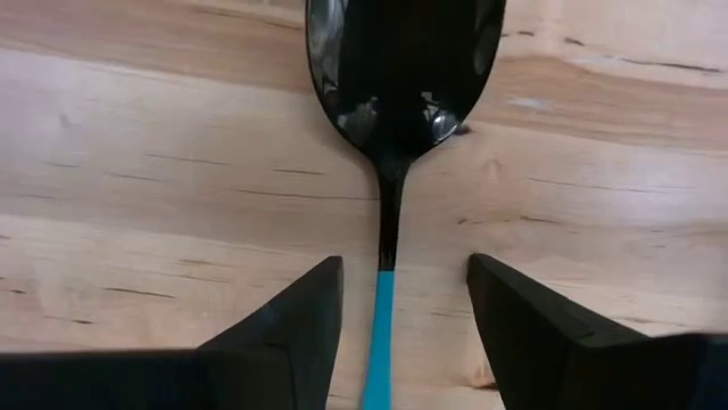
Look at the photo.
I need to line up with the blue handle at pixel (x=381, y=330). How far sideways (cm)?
0.8 cm left.

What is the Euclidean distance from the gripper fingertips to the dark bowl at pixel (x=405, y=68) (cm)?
5.5 cm.

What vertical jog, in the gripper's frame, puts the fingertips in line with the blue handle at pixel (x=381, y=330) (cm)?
2.1 cm down.

